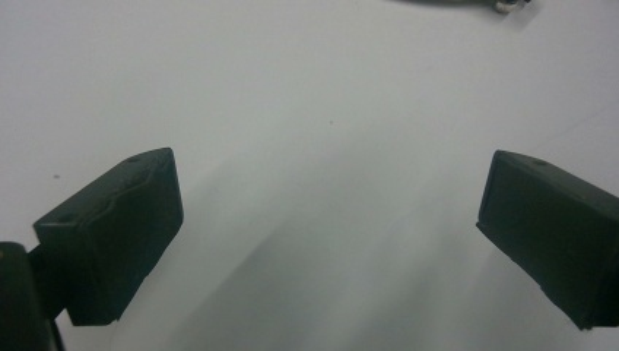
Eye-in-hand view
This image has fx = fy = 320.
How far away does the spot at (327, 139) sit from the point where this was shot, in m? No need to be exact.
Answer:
0.15 metres
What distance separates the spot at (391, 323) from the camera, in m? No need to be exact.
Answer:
0.10 metres
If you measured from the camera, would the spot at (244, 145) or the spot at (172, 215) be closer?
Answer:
The spot at (172, 215)
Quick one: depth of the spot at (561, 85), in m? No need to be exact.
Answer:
0.16 metres
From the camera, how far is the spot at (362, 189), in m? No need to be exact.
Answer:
0.13 metres
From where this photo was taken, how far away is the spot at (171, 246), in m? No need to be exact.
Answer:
0.12 metres
